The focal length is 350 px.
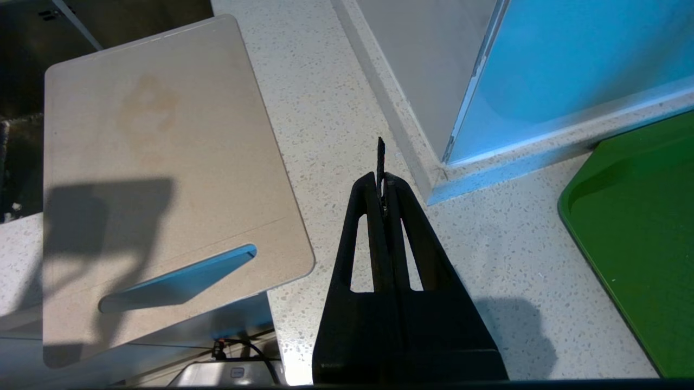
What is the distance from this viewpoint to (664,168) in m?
0.348

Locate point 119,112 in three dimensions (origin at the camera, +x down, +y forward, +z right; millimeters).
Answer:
(-98, 407, -271)

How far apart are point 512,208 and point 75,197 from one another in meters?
0.449

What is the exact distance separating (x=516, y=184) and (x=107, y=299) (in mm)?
410

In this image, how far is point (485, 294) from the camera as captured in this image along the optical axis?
1.018 feet

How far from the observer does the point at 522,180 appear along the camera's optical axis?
355 mm

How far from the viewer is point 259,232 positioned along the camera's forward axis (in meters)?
0.340

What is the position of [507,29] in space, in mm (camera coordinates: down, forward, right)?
(-96, 199, 92)

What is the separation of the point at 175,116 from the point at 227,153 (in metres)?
0.085

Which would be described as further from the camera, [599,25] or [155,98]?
[155,98]

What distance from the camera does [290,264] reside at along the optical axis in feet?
1.070

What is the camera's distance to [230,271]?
1.080 ft

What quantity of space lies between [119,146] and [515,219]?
429 mm

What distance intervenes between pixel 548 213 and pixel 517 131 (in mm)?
93

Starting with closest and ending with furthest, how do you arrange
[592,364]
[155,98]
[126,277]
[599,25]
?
[599,25]
[592,364]
[126,277]
[155,98]

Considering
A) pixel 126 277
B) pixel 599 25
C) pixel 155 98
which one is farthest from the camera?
pixel 155 98

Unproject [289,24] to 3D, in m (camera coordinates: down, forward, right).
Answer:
(-0.236, 0.478, -0.081)

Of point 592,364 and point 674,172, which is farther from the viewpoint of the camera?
point 674,172

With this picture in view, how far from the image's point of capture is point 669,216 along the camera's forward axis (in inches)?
12.91

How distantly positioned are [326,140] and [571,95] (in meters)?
0.232

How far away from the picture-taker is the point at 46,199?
1.188 ft

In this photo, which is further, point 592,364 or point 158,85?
point 158,85

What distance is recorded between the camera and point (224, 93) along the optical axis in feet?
1.360
